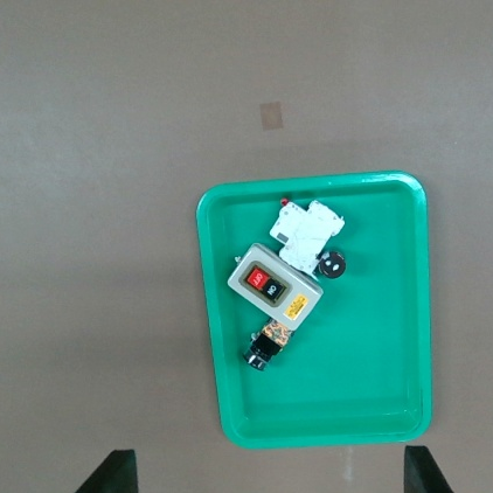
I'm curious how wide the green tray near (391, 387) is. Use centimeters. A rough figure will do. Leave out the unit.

26

